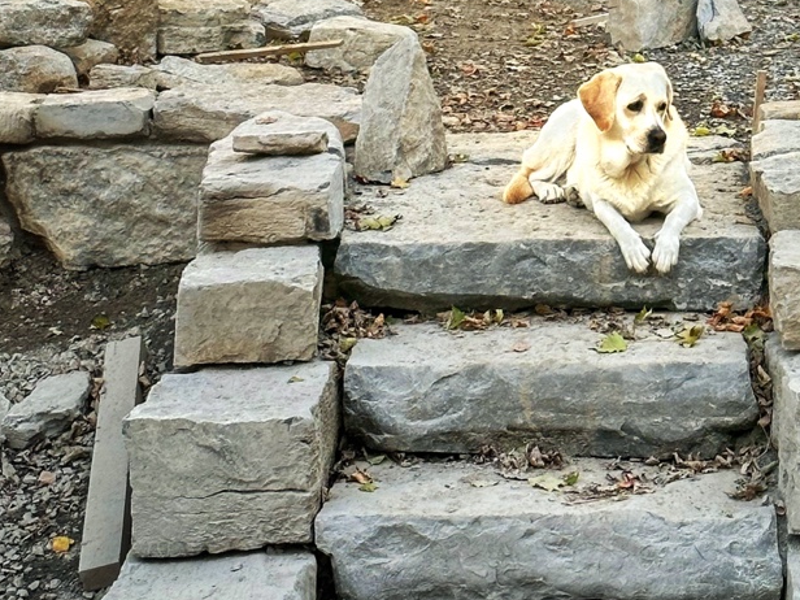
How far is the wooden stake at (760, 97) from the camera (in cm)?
715.8
